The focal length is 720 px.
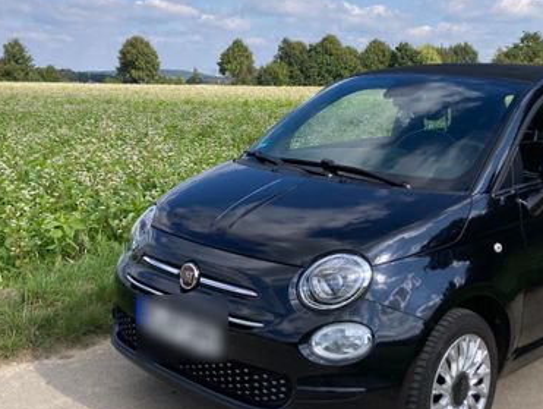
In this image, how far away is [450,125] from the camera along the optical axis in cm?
382

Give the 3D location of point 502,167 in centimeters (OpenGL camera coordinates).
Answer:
(113, 18, -353)

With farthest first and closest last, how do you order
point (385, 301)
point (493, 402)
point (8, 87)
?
point (8, 87) → point (493, 402) → point (385, 301)

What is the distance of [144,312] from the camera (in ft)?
10.9

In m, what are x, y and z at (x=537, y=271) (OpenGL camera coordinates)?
(1.30, -0.33, -3.55)

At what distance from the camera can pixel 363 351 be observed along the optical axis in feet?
9.27

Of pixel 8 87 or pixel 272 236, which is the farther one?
pixel 8 87

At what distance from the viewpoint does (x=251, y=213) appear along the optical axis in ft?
10.8

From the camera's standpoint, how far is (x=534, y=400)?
3.82 metres

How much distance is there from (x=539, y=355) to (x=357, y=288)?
1431 millimetres

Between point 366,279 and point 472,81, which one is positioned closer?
point 366,279

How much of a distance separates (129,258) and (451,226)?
156cm

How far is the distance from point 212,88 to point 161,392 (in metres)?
49.4

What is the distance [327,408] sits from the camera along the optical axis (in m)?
2.85

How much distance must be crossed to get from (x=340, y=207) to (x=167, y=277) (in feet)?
2.74

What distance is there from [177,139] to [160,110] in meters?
12.0

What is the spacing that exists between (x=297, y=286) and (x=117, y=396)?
4.49ft

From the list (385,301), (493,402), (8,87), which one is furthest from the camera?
(8,87)

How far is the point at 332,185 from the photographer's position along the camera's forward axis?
11.6 ft

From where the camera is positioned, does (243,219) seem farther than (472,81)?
No

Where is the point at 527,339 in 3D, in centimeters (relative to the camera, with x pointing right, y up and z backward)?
(126, -66, -360)

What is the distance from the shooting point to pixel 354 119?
4.50 metres

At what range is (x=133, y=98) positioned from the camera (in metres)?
36.1
